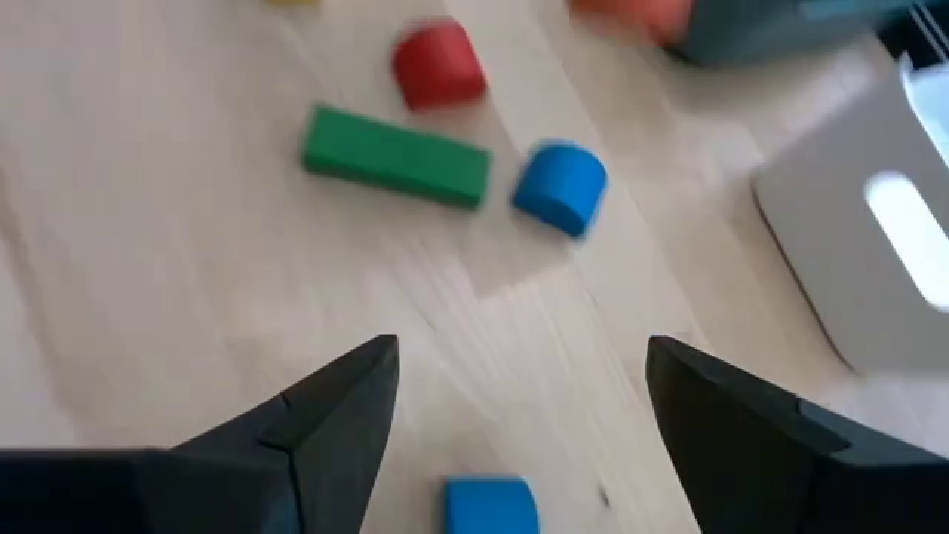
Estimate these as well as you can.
Which of the gripper's sides, left or right, faces the green bar located at (396, 155) from the wrist camera's view?
left
For the blue cylinder located at (562, 184) to have a smaller x coordinate than the green bar located at (396, 155), which way must the x-axis increase across the image: left or right?
left
